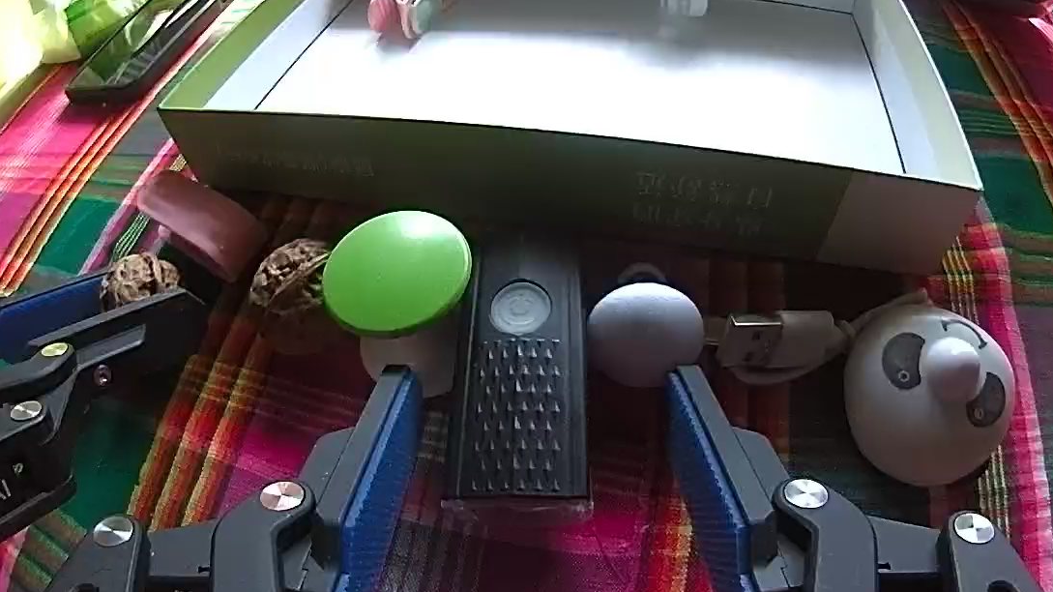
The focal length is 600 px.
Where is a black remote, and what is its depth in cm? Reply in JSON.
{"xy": [523, 372], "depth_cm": 11.4}
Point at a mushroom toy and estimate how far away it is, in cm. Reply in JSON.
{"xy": [397, 273], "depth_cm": 12.2}
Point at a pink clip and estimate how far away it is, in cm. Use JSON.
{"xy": [410, 0], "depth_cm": 22.6}
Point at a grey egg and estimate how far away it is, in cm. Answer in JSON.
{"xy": [644, 316], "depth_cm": 11.8}
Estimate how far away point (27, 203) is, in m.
0.20
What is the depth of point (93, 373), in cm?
10.3
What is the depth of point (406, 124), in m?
0.14
